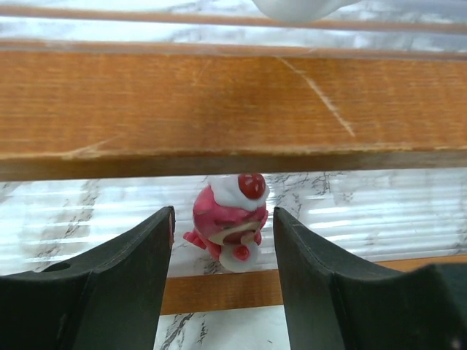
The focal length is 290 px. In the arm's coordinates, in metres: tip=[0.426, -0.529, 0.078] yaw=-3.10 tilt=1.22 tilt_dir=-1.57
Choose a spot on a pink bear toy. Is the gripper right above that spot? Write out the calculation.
Pink bear toy: pixel (229, 209)
Spot straight below the gripper: (223, 214)
Offset right in the picture ≈ 0.001 m
Offset up in the picture ≈ -0.004 m
Picture right, in the arm's axes = (cos(yaw), sin(yaw)) = (cos(-3.10), sin(-3.10)) = (-0.999, -0.042)
Picture up, in the arm's axes = (-sin(yaw), cos(yaw)) = (0.042, -0.999)
Move = offset right · picture right + offset up · picture up = 0.001 · (-0.999, -0.042) + (-0.004) · (0.042, -0.999) = (-0.001, 0.004) m
Goal = tip + move = (0.426, -0.529) + (-0.001, 0.004) = (0.425, -0.525) m
Distance to move = √((-0.001)² + 0.004²) = 0.004 m
Lined up (within 0.02 m)? 0.004 < 0.02, so yes
